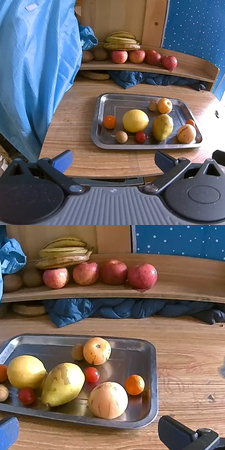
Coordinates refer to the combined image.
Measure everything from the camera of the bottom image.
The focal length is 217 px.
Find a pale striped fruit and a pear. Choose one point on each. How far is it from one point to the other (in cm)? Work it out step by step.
Pale striped fruit: at (108, 399), depth: about 26.8 cm
Pear: at (63, 384), depth: about 29.0 cm
Gap across the image: about 6.2 cm
Depth gap = 29.0 - 26.8 = 2.2 cm
Total distance = sqrt(gap across the image^2 + depth gap^2) = sqrt(6.2^2 + 2.2^2) = 6.6 cm
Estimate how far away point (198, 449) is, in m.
0.071
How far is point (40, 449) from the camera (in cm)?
26.0
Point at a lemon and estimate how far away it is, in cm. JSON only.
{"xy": [26, 371], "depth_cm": 31.9}
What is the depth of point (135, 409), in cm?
29.9
